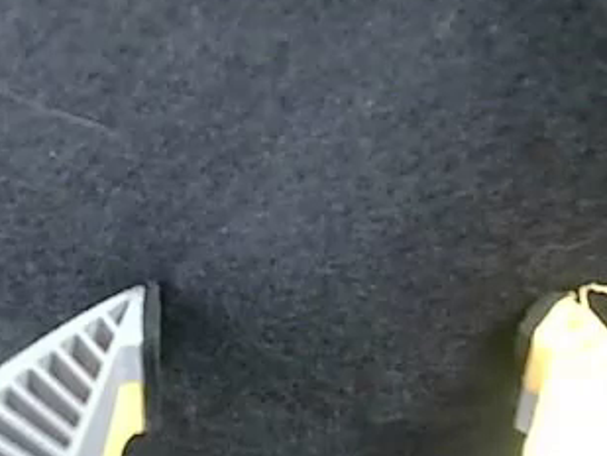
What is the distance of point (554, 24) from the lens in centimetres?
11.9

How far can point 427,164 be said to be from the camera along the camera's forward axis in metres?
0.13

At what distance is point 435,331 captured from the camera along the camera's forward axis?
0.14 metres

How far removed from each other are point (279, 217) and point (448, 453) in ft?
0.16

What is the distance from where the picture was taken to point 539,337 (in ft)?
0.39

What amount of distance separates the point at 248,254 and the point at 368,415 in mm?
34

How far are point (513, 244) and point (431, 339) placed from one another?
0.02m

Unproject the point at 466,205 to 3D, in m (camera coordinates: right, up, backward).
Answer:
(0.023, 0.003, -0.132)

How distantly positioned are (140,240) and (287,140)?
0.03 m

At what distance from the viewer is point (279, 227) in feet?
0.45

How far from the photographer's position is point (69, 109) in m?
0.13

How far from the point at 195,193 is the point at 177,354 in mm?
28

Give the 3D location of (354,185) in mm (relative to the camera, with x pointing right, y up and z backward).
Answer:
(7, 6, -131)

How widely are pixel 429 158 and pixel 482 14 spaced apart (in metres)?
0.02

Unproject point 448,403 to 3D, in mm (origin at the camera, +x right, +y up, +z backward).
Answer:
(23, -28, -148)

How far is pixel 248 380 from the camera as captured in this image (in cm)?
14.7

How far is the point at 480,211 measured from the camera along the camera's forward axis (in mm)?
133

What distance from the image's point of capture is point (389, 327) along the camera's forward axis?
140mm
